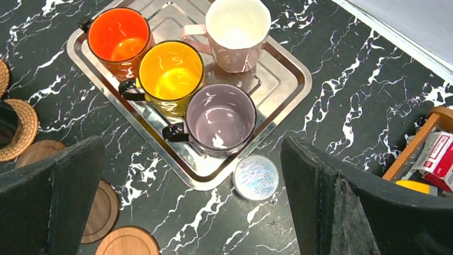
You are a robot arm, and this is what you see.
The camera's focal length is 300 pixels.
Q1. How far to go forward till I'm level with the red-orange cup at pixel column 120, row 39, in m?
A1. About 0.313 meters.

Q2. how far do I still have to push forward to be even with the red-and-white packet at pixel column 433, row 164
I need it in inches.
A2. About 4.3 inches.

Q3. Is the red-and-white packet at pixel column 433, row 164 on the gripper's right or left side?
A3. My answer: right.

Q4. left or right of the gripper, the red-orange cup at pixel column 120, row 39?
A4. For the red-orange cup at pixel column 120, row 39, it's left.

